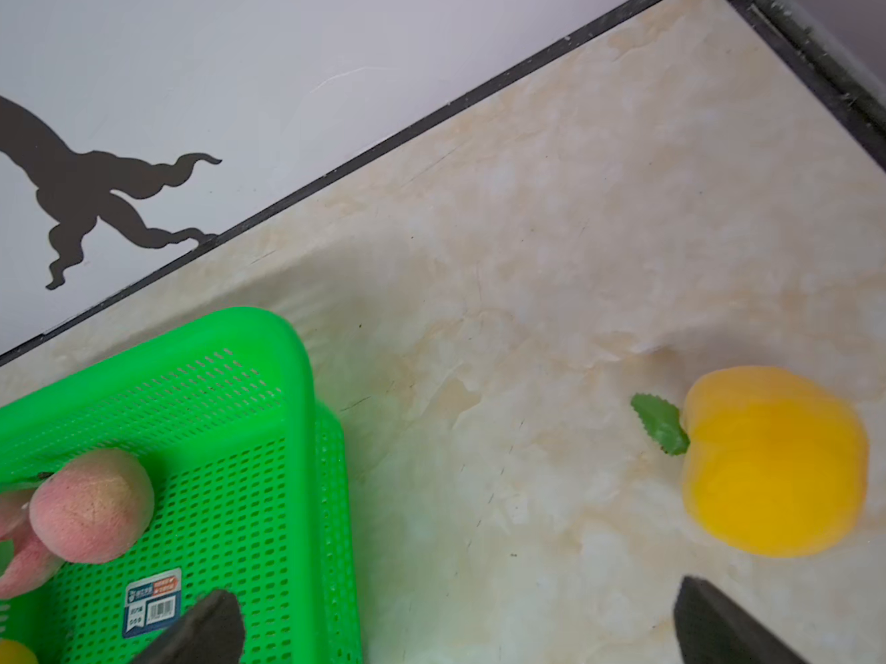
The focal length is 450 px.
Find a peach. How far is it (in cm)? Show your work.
Location: (91, 507)
Endpoints: (62, 467), (128, 549)
Apparent size = √((128 − 62)² + (549 − 467)²) = 105 px
Physical size ≈ 7.1 cm
Distance = focal length × physical size / apparent size = 450 × 7.1 / 105 = 30.4 cm
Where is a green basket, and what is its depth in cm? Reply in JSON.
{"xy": [202, 401], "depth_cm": 32.3}
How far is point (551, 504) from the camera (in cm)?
26.6
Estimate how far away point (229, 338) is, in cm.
28.0
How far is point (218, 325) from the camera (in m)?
0.282
